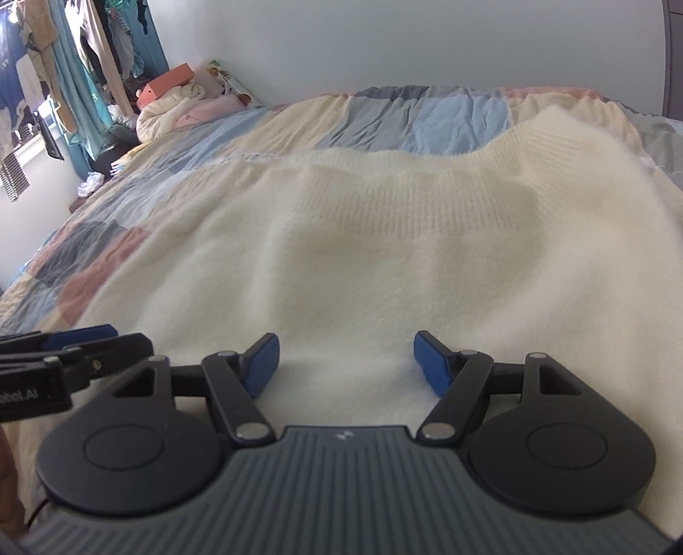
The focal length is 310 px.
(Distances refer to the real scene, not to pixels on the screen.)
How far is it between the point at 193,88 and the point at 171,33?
54.9cm

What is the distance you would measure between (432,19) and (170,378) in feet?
5.221

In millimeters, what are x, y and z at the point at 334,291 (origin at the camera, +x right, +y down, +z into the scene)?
(-6, 17, 184)

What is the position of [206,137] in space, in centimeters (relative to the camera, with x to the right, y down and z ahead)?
(-35.4, -31.6, 71.8)

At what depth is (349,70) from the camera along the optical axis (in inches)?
56.61

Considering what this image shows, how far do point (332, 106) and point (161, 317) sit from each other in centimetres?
53.9

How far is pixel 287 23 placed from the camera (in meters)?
1.332

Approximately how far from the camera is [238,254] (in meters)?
0.233

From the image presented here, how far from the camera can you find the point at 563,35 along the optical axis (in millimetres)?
877

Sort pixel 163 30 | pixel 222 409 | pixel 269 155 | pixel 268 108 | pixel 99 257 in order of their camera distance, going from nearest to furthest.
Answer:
pixel 222 409, pixel 99 257, pixel 269 155, pixel 268 108, pixel 163 30

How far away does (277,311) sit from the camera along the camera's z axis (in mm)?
178

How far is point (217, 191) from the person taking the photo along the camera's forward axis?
0.981ft

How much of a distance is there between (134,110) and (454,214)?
215.2 cm

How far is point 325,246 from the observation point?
20.6 cm

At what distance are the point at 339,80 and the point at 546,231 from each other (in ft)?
5.364

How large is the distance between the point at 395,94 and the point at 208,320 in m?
0.569

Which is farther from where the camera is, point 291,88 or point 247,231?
point 291,88

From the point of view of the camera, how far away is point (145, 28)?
3.969 feet

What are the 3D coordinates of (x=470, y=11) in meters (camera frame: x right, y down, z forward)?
(0.551, -1.105, 1.004)

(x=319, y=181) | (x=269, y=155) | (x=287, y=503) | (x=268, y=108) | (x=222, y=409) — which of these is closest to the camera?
(x=287, y=503)

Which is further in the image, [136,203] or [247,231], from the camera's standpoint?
[136,203]

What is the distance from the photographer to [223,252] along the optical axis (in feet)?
0.785

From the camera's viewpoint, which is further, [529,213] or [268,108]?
[268,108]
